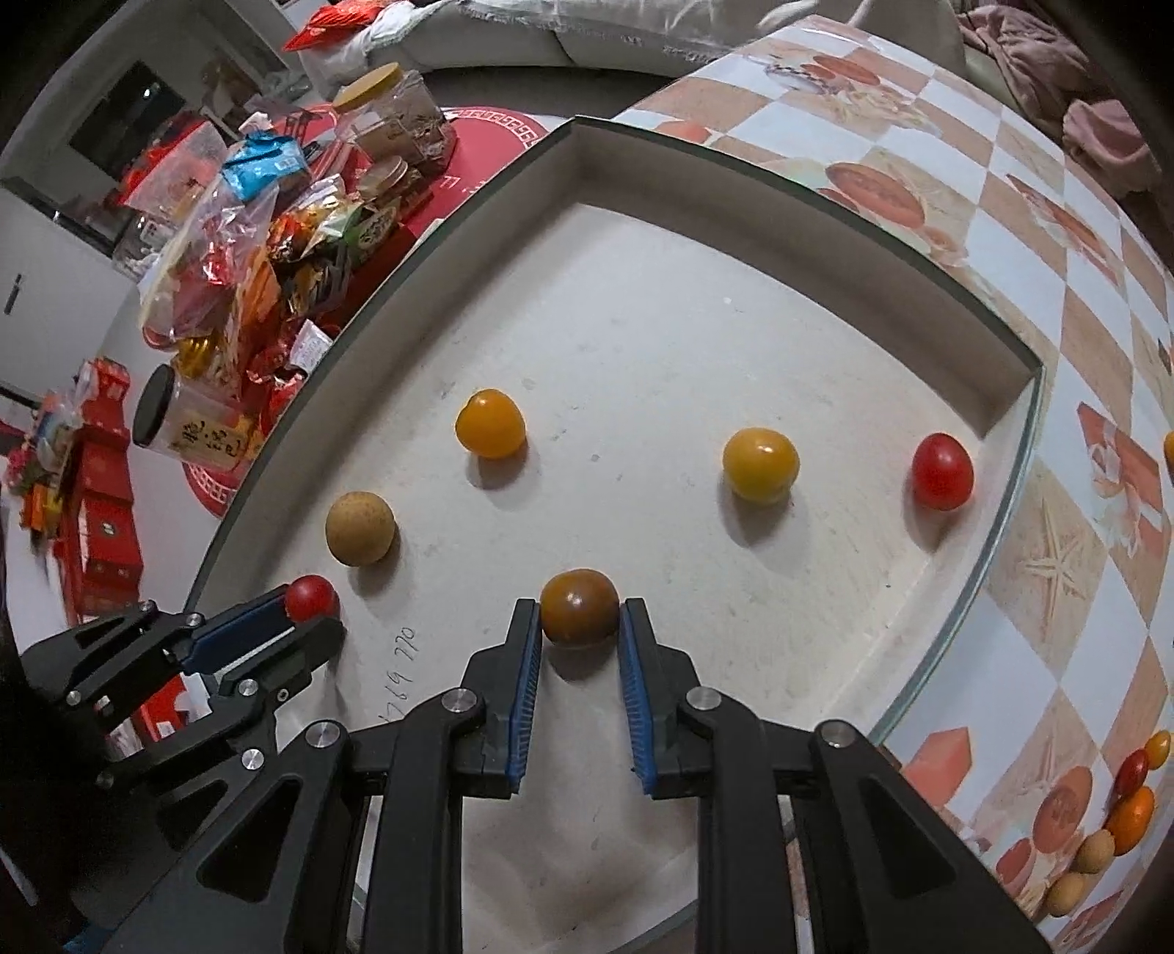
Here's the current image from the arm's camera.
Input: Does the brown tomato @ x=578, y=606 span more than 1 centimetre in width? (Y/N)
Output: Y.
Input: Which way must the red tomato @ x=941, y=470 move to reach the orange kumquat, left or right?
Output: Left.
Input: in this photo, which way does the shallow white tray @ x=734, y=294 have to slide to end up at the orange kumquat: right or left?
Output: Left.
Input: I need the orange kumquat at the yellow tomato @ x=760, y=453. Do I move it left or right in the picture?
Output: Right.
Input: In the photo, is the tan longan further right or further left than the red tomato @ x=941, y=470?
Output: Left.
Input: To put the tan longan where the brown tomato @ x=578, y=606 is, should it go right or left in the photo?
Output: Right.
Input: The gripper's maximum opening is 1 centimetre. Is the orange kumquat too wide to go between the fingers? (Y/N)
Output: Y.
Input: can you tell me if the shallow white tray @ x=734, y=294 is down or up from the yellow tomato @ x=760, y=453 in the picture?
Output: Up.
